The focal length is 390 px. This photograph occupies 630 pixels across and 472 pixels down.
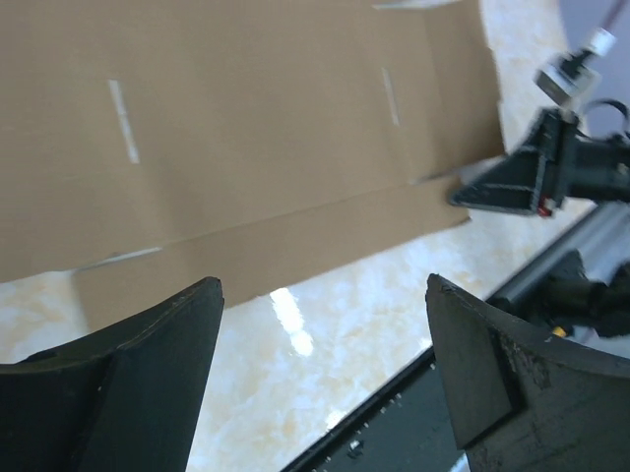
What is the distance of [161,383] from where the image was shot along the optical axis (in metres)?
0.096

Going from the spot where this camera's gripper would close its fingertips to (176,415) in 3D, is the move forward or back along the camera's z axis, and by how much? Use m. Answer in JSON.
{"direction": "back", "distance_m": 0.045}

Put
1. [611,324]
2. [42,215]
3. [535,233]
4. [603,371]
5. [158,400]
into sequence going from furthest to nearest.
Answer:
[535,233], [611,324], [42,215], [158,400], [603,371]

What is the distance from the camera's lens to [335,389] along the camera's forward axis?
35.1 centimetres

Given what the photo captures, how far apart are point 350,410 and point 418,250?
17.5 cm

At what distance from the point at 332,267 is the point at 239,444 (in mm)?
164

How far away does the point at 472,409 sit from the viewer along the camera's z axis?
10.2cm

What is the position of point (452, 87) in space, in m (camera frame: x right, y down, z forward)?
(0.154, -0.175, 0.445)

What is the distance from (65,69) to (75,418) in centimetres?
26.4

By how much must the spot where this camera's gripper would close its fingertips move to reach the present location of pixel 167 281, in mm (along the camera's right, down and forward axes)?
(-111, 14, 128)

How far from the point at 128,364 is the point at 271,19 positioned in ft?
1.074

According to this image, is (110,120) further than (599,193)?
No

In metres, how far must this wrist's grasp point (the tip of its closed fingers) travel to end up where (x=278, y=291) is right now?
0.180

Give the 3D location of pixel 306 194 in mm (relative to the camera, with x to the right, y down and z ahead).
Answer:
(-12, -37, 340)

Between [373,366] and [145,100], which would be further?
[373,366]

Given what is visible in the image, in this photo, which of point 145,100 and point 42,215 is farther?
point 145,100

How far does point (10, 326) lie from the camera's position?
23.0 centimetres

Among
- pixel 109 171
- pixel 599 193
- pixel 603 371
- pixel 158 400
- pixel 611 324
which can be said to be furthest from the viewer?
pixel 611 324

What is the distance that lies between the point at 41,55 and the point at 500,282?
50.5 cm

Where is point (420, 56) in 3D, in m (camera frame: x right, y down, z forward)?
(0.111, -0.199, 0.421)

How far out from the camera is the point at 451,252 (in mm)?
438

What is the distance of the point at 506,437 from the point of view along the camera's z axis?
8.3cm

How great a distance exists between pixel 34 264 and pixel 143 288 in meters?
0.065

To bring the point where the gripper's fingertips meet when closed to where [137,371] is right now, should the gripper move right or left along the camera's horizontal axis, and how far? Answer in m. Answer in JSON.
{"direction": "left", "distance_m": 0.041}

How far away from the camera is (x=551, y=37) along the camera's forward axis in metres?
0.567

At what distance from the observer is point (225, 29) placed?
0.306m

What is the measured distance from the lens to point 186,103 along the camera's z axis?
0.289 meters
